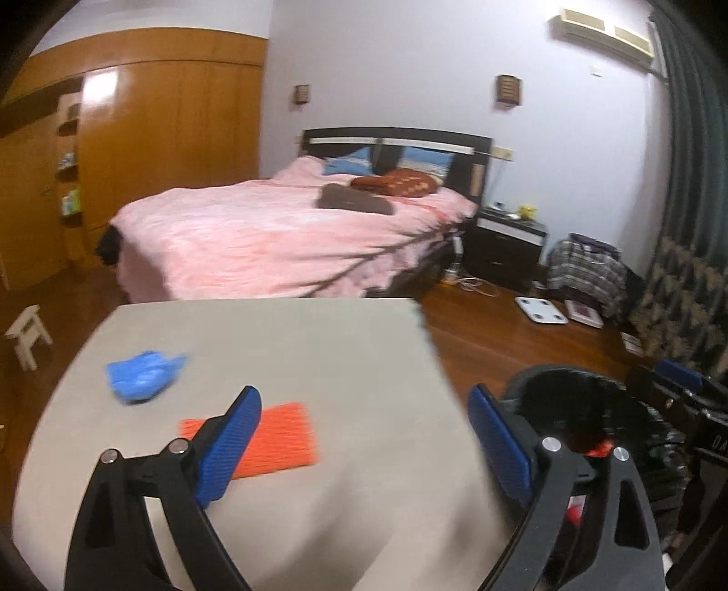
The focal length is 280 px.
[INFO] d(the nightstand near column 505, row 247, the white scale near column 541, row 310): 46.9 centimetres
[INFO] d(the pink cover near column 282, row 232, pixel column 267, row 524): 70.5 centimetres
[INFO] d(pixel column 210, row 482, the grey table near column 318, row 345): 30.8 centimetres
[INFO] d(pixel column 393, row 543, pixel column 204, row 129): 351.7 centimetres
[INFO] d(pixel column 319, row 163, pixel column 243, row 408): 258.2 centimetres
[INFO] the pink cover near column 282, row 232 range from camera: 73.3 centimetres
